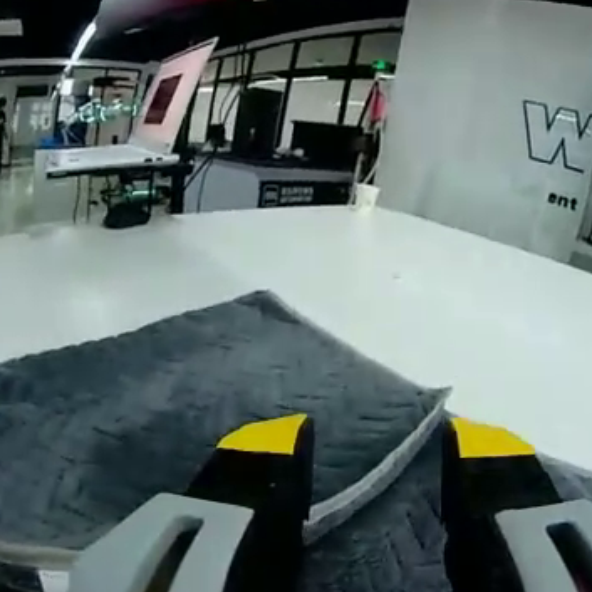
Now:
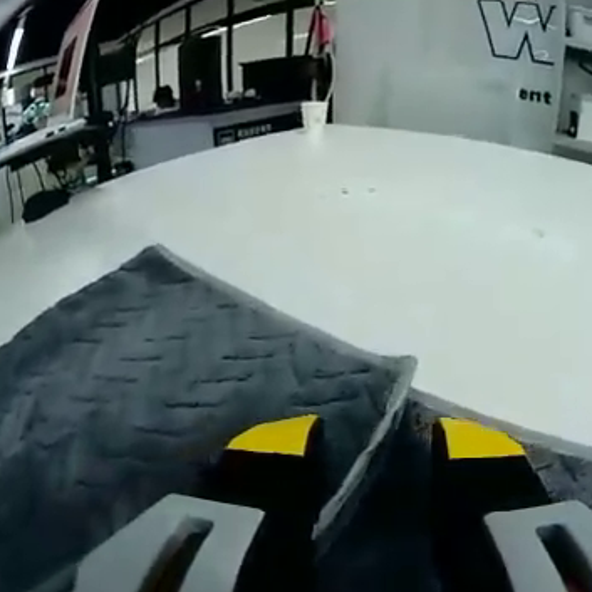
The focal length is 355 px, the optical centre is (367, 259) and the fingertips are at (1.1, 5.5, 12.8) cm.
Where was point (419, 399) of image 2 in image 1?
[448, 415]
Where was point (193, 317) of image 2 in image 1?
[302, 347]
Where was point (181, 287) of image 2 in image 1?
[290, 325]
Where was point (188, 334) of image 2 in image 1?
[299, 357]
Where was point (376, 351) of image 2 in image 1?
[424, 385]
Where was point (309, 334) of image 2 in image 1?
[382, 370]
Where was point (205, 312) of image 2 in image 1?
[311, 345]
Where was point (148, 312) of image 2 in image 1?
[265, 336]
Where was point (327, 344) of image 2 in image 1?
[395, 377]
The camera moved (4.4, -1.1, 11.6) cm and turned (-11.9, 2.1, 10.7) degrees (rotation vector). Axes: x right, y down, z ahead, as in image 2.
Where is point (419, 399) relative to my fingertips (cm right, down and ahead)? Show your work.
In image 1: (448, 415)
Lens distortion: too large to triangulate
Depth ≈ 15.2 cm
Right of the camera ≈ 2.4 cm
Down from the camera ≈ 6.4 cm
From the fingertips = (right, down, depth) − fingertips = (2.4, 6.4, 15.2) − (1.1, 5.5, 12.8) = (1.3, 0.9, 2.4) cm
If I closed now, would that point be between the fingertips? no
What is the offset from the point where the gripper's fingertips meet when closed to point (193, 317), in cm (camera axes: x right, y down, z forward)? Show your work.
In image 1: (302, 347)
Lens distortion: too large to triangulate
Depth ≈ 18.4 cm
Right of the camera ≈ -10.0 cm
Down from the camera ≈ 3.3 cm
From the fingertips = (right, down, depth) − fingertips = (-10.0, 3.3, 18.4) − (1.1, 5.5, 12.8) = (-11.1, -2.2, 5.6) cm
If I closed now, would that point be between the fingertips? no
